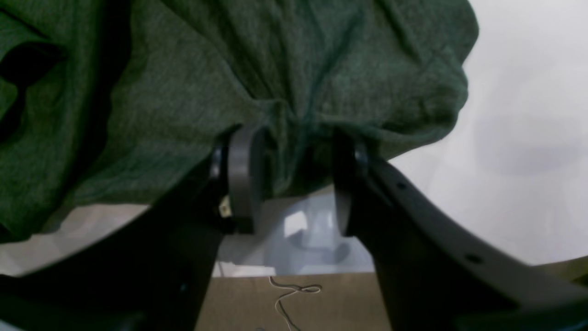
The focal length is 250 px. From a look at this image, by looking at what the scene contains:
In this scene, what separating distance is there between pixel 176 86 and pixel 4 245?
0.182m

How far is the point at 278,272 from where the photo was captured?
0.537 ft

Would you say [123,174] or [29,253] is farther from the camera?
[29,253]

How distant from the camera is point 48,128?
127mm

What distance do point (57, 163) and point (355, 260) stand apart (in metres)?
0.172

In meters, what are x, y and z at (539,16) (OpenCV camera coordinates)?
(0.109, -0.066, 0.110)

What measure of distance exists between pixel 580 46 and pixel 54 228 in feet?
0.964

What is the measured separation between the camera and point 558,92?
12.0 centimetres

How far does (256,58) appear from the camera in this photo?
11.3 centimetres

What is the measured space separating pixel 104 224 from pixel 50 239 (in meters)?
0.043

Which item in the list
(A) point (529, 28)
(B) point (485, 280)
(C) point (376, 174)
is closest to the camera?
(B) point (485, 280)

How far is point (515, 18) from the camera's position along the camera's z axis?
110 mm

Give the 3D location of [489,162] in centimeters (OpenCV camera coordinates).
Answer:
(10.4, -0.2, 13.3)

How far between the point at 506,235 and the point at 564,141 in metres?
0.059

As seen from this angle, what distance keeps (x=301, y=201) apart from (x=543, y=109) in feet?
0.431

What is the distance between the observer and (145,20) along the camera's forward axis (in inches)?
4.53

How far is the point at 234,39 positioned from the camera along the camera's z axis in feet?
0.373

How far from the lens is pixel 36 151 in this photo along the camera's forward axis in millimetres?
127

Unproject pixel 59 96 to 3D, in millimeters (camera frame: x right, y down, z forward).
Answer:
(-117, -34, 124)

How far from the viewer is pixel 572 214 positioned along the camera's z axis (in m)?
0.141

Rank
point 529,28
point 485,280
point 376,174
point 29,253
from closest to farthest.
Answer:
point 485,280 → point 376,174 → point 529,28 → point 29,253

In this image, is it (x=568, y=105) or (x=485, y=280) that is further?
(x=568, y=105)

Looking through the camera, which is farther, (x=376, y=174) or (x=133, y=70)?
(x=133, y=70)
